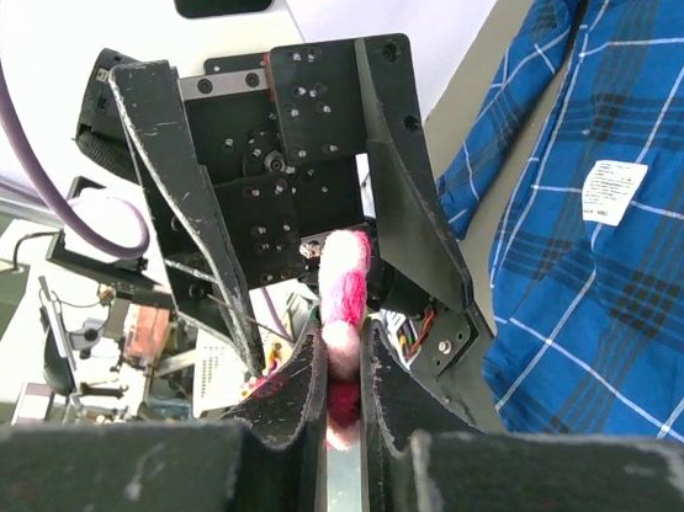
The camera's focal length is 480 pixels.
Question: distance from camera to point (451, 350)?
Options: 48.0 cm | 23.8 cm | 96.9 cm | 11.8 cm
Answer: 48.0 cm

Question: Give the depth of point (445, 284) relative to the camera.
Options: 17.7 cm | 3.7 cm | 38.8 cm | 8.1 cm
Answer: 17.7 cm

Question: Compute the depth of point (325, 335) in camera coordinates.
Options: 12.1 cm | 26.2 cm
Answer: 12.1 cm

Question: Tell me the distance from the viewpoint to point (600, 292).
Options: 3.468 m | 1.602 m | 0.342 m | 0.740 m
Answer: 0.342 m

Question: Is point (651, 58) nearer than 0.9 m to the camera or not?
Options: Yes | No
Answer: Yes

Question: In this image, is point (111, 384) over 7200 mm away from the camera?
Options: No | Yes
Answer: No

